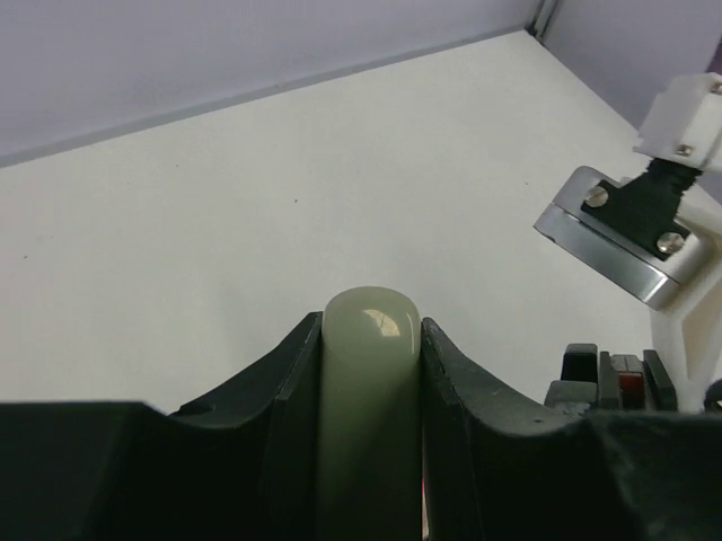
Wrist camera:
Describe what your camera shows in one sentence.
A black gripper holds a pale green, round-ended object over a plain white surface, with a metal plate fixed by screws to a dark bracket at the right.
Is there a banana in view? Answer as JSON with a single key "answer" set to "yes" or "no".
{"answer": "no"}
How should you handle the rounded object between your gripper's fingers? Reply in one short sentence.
Keep a steady, gentle grip on it so that it doesn't slip or get crushed.
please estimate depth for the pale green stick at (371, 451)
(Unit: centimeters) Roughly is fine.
11 cm.
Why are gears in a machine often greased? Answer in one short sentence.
Grease reduces friction and wear between the gear teeth.
